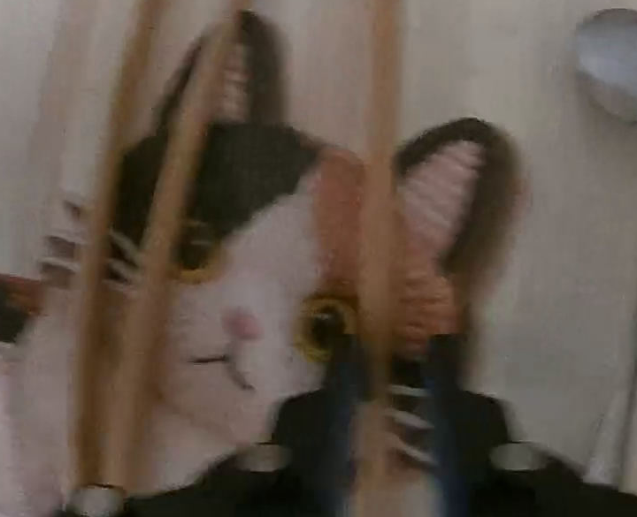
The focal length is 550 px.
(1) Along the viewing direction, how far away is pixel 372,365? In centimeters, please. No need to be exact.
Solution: Around 13 cm.
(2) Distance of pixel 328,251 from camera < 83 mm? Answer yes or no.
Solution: No.
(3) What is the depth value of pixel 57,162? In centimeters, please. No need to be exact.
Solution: Around 14 cm.
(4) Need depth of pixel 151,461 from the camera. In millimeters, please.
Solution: Around 142 mm.
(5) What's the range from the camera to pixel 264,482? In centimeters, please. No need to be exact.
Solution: Around 8 cm.
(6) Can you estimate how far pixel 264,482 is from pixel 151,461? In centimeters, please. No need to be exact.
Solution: Around 8 cm.
